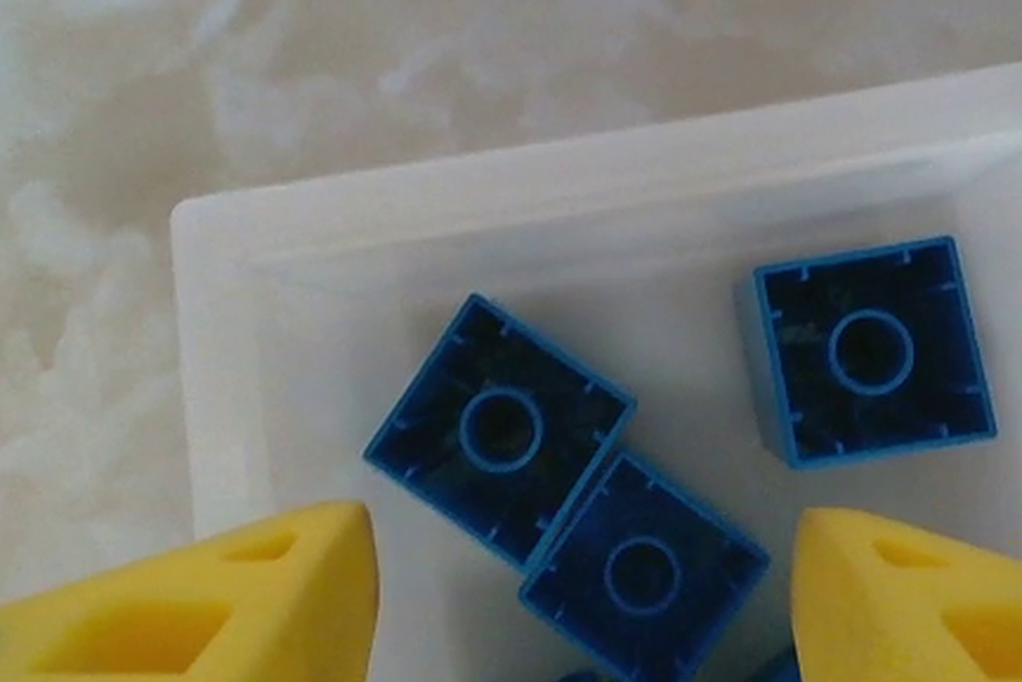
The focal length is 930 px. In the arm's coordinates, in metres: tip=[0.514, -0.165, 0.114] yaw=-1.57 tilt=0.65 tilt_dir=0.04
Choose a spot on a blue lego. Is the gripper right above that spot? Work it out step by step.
Blue lego: pixel (501, 430)
Spot straight below the gripper: (592, 499)
Offset right in the image ≈ -0.015 m
Offset up in the image ≈ 0.010 m
Image right, in the arm's axes = (cos(yaw), sin(yaw)) = (cos(-1.57), sin(-1.57)) = (0.001, -1.000)
Image up, in the arm's axes = (-sin(yaw), cos(yaw)) = (1.000, 0.001)
Move = offset right × image right + offset up × image up = -0.015 × (0.001, -1.000) + 0.010 × (1.000, 0.001) = (0.010, 0.015) m
Target = tip + move = (0.514, -0.165) + (0.010, 0.015) = (0.524, -0.150) m
Length of the move = √(0.010² + 0.015²) = 0.018 m
Lined up (within 0.02 m)? 0.018 < 0.02, so yes
